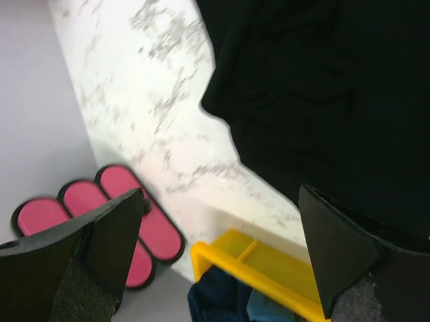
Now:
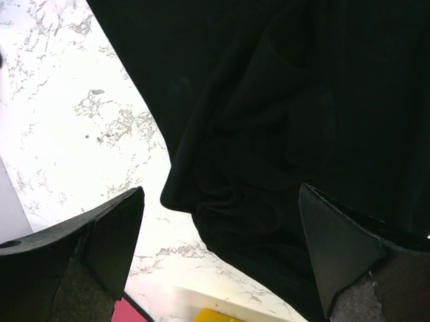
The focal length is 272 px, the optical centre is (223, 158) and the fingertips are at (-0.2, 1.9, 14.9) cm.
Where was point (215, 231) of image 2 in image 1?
[250, 138]
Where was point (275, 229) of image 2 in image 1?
[311, 145]
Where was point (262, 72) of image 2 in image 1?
out of view
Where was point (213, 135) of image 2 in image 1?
[260, 35]
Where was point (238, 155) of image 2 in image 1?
[283, 59]
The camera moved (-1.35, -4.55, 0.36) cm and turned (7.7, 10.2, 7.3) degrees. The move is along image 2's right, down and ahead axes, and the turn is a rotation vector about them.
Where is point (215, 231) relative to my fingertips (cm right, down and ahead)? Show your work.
Same point in image 1: (250, 138)
Lens distortion: small
Without the rotation = (250, 138) rotated by (-7.7, -10.2, -7.3) degrees = (201, 174)
Disparity in y = 174 - 231 = -57 px
Pixels from centre = 174 - 158 = 16 px
Depth = (focal length * move down - pixels from centre * move ahead) / disparity = (272 * (-4.55) - 16 * 0.36) / (-57) = (-1237.6 - 5.76) / (-57) = -1243.36 / (-57) = 21.8 cm
Right of the camera = (x - centre x) * depth / focal length = (215 - 223) * 21.8 / 272 = -0.6 cm
Down from the camera = (y - centre y) * depth / focal length = (231 - 158) * 21.8 / 272 = 5.9 cm
From the fingertips = (right, down, depth) - fingertips = (-0.6, 5.9, 21.8) - (-0.2, 1.9, 14.9) = (-0.4, 4.0, 6.9) cm
Between the fingers? no
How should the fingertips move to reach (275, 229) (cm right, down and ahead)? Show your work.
Same point in image 1: (311, 145)
Lens distortion: small
Without the rotation = (311, 145) rotated by (-7.7, -10.2, -7.3) degrees = (260, 174)
Disparity in y = 174 - 229 = -55 px
Pixels from centre = 174 - 158 = 16 px
Depth = (focal length * move down - pixels from centre * move ahead) / disparity = (272 * (-4.55) - 16 * 0.36) / (-55) = (-1237.6 - 5.76) / (-55) = -1243.36 / (-55) = 22.6 cm
Right of the camera = (x - centre x) * depth / focal length = (275 - 223) * 22.6 / 272 = 4.3 cm
Down from the camera = (y - centre y) * depth / focal length = (229 - 158) * 22.6 / 272 = 5.9 cm
From the fingertips = (right, down, depth) - fingertips = (4.3, 5.9, 22.6) - (-0.2, 1.9, 14.9) = (4.5, 4.0, 7.7) cm
Between the fingers? no
